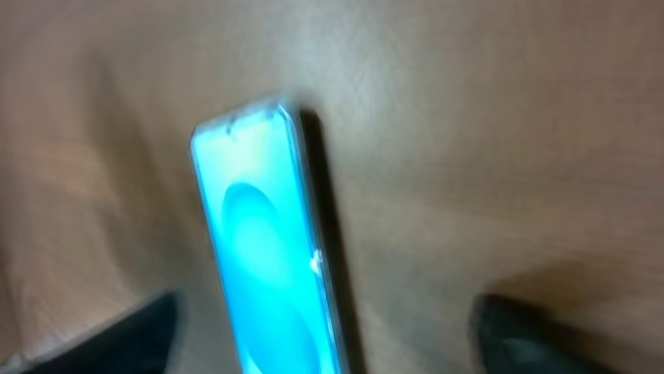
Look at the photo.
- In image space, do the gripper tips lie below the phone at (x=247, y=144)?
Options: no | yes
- yes
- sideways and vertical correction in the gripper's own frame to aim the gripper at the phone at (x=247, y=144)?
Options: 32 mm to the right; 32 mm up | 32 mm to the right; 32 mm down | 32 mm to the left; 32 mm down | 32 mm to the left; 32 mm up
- 32 mm to the left; 32 mm up
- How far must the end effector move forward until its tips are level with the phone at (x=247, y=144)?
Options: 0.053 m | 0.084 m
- 0.053 m
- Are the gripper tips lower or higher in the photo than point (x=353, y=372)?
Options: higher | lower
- higher
